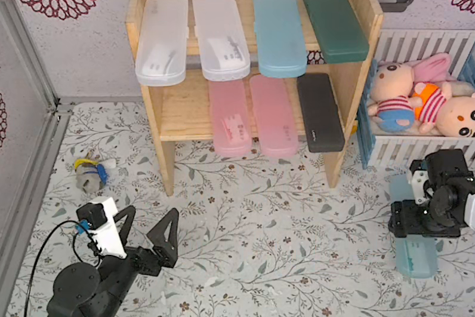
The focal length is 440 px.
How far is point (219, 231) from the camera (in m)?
0.983
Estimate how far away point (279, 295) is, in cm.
89.3
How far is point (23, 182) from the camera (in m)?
1.124
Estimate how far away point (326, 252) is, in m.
0.953
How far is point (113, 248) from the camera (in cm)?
64.6
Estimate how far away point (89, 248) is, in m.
0.623
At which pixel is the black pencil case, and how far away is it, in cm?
(322, 119), 89.6 cm
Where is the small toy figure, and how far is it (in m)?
(91, 177), 1.016 m
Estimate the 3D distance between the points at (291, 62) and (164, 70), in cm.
18.9
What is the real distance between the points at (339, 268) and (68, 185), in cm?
65.2
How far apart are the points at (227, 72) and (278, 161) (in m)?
0.480
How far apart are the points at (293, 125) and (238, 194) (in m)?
0.254
